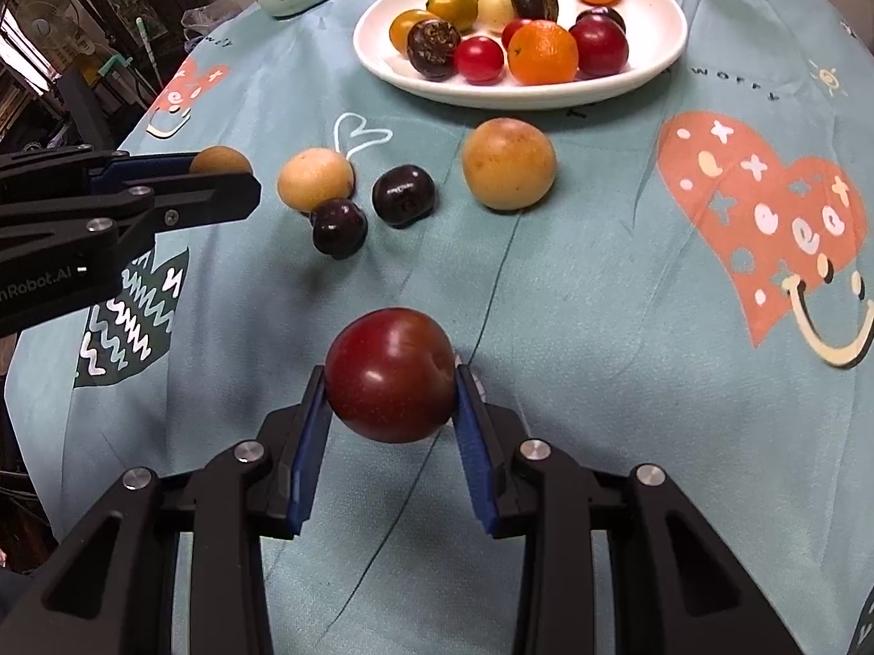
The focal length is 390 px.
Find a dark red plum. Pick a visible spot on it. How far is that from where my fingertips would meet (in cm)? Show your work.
Where the fingertips would meet: at (397, 385), depth ≈ 12.9 cm
Dark red plum: at (391, 373), depth ≈ 9.7 cm
Ahead = object depth - fingertip depth = 9.7 - 12.9 = -3.2 cm
Right of the fingertips ≈ -0.2 cm
Down from the fingertips ≈ -1.2 cm
Straight-line distance = √(ahead² + right² + down²) = √((-3.2)² + (-0.2)² + (-1.2)²) = 3.4 cm
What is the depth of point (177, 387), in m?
0.204
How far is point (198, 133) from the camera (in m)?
0.338
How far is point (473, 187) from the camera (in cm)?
17.9
